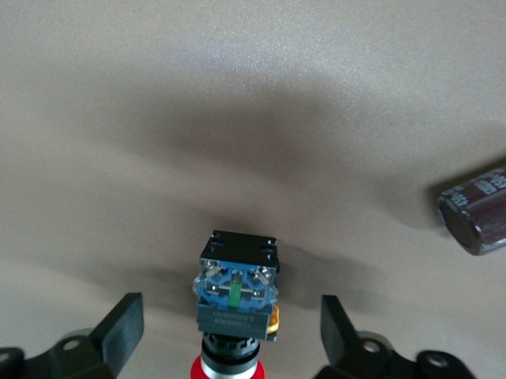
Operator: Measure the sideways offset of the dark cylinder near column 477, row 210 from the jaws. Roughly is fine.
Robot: Right 4 inches.
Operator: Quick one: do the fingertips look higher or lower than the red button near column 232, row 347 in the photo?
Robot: Higher.
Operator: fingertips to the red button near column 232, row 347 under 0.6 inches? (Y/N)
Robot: N.
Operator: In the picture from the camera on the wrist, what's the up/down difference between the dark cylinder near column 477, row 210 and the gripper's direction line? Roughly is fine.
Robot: Up 2 inches.
